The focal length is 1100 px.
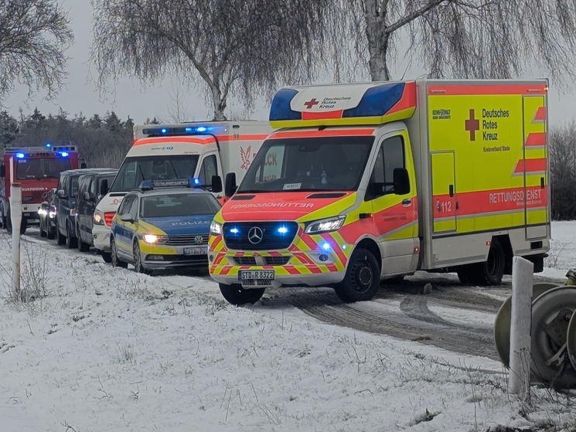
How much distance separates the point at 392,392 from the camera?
771cm

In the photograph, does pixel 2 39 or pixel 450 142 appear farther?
pixel 2 39

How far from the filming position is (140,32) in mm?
36576

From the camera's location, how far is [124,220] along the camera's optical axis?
68.9 feet

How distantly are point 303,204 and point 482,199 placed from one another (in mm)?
3252

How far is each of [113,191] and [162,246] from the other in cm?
540

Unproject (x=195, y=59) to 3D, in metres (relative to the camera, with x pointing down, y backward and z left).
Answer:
(-5.42, -38.04, 3.17)

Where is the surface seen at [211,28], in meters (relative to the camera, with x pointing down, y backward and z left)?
(-4.82, -28.39, 1.97)

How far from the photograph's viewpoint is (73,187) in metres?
29.9

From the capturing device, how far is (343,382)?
8.29 meters

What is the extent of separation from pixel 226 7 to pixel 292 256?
38.9 ft

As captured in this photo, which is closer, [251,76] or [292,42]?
[292,42]

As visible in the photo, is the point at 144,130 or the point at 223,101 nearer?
the point at 144,130

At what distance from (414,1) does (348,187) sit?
9437 mm

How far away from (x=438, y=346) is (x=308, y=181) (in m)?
4.88

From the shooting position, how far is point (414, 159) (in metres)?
15.4

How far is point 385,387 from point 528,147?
382 inches

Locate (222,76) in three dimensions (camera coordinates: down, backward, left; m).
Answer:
(-5.02, -39.73, 2.37)

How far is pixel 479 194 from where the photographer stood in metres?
16.1

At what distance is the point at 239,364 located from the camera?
9.55m

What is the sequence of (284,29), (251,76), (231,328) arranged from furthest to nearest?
(251,76) > (284,29) > (231,328)

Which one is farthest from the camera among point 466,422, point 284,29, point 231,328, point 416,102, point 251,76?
point 251,76

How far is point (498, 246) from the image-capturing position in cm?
1686
